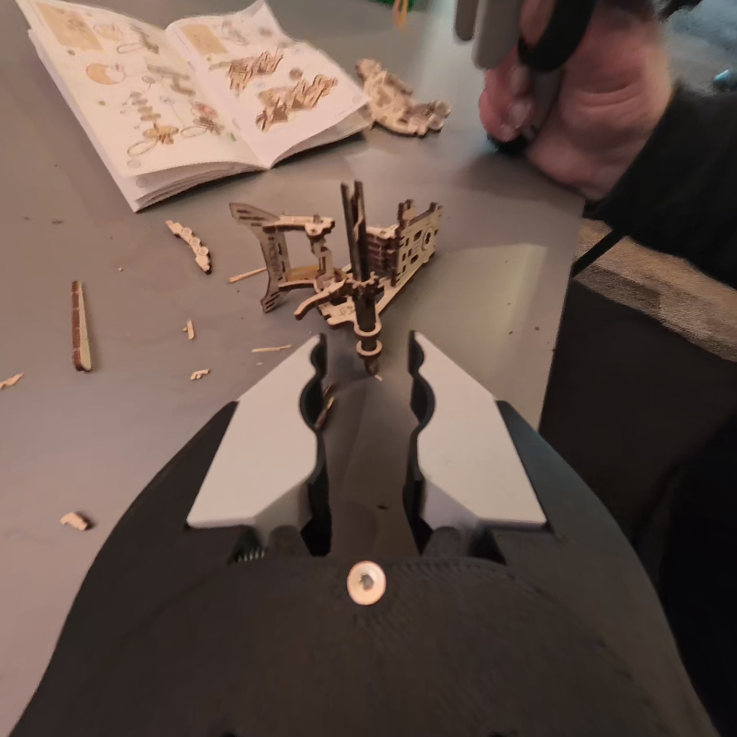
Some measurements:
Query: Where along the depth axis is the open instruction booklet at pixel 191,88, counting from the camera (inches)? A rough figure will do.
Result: 9 inches.
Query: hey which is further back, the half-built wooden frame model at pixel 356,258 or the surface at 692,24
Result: Probably the surface at 692,24.
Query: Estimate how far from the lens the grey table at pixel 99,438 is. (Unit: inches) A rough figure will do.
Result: It's roughly 6 inches from the lens.
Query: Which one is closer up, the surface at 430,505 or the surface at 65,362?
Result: the surface at 430,505
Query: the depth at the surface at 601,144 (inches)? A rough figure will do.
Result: That's 8 inches.
